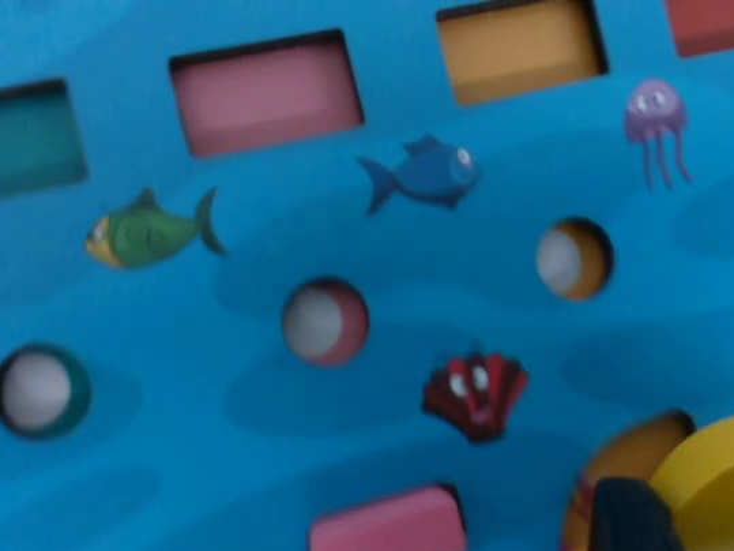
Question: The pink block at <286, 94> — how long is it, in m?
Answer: 0.03

